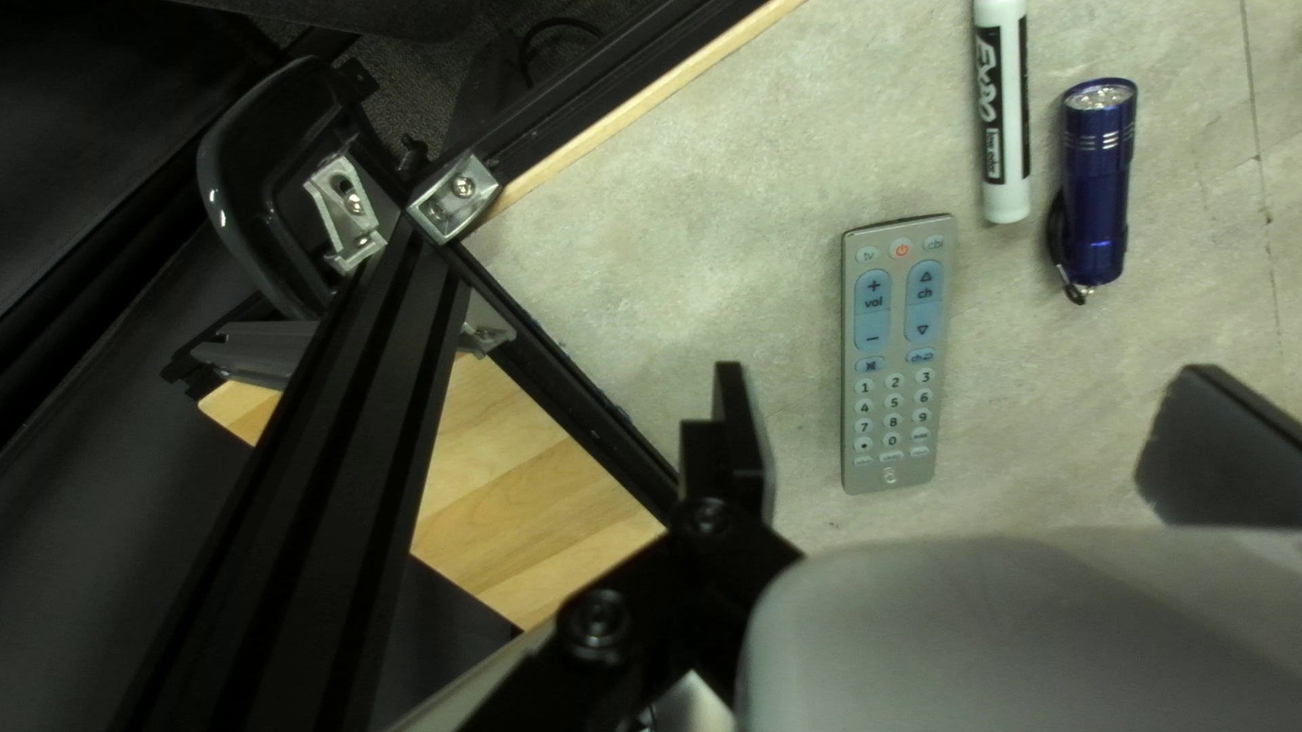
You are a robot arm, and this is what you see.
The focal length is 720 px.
How wide do my fingers need to spread to hold the remote?
[A] 3.2 cm [B] 4.8 cm
B
Please compare the white marker and the remote and say which is nearer to the camera.
[A] the white marker [B] the remote
A
How far off is the shiny blue flashlight from whoever took this picture?
[A] 49.8 cm [B] 29.6 cm
B
